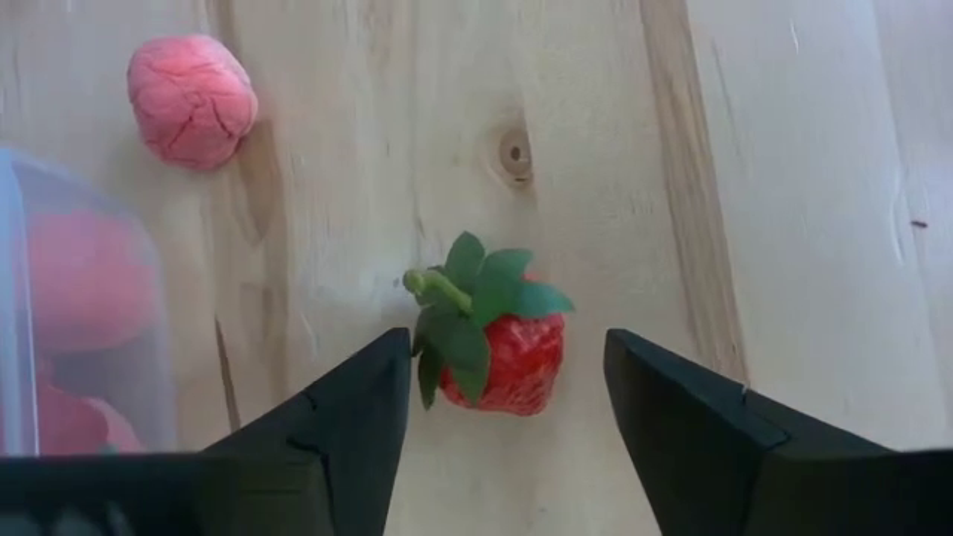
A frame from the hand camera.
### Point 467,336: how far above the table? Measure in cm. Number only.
2.8

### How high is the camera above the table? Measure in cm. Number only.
12.2

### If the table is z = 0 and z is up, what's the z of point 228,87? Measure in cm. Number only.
1.6

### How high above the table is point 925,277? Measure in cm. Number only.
0.0

